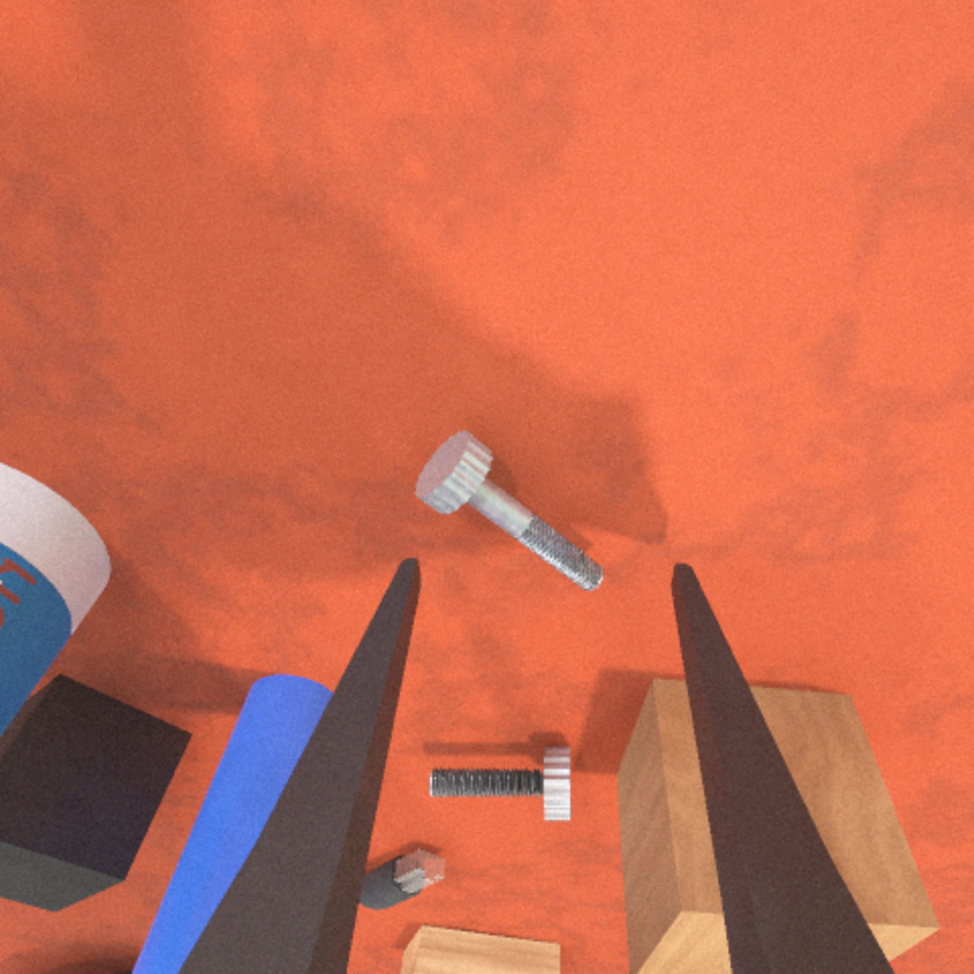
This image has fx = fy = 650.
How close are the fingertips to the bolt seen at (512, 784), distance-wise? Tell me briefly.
3.4 in in a straight line.

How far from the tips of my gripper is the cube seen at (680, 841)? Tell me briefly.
About 2.6 in.

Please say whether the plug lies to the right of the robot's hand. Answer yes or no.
no

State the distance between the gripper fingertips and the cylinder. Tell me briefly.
Estimated at 3.5 in.

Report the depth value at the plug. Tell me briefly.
9.2 in from the camera.

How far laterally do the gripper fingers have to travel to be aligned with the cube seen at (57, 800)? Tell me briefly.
It's 4.6 in to the left.

